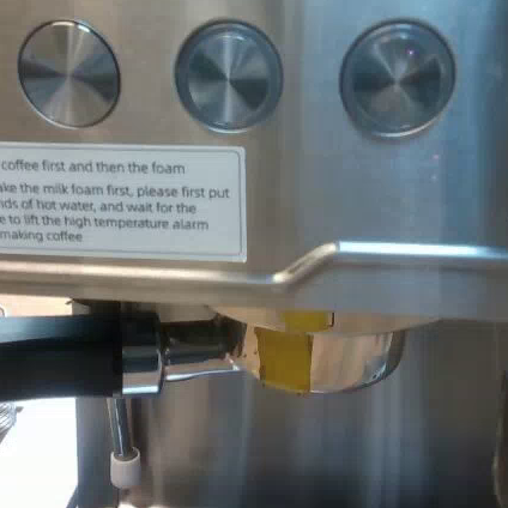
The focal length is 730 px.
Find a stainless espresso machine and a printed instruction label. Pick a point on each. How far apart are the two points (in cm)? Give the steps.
Stainless espresso machine: at (324, 174), depth ≈ 14.4 cm
Printed instruction label: at (127, 201), depth ≈ 15.2 cm
Difference across the image ≈ 4.0 cm
Depth difference = 15.2 - 14.4 = 0.8 cm
Distance = √(difference across the image² + depth difference²) = √(4.0² + 0.8²) = 4.1 cm
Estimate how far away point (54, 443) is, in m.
0.383
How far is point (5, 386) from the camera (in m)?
0.220
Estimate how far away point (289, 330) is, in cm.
18.2
